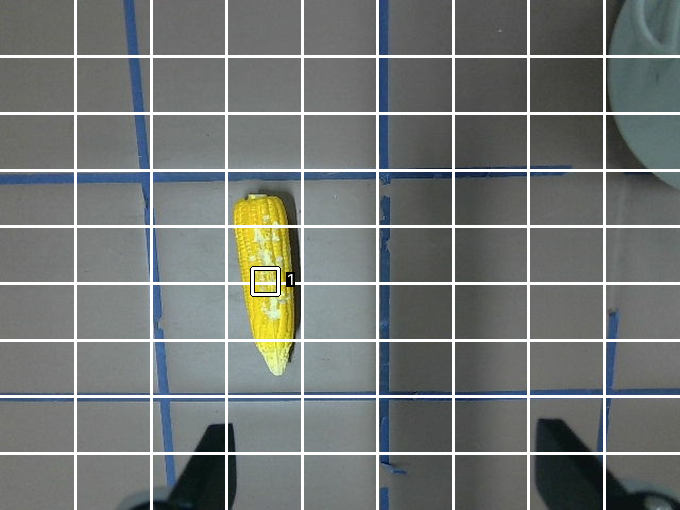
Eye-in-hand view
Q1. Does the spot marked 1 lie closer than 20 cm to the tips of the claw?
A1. Nope.

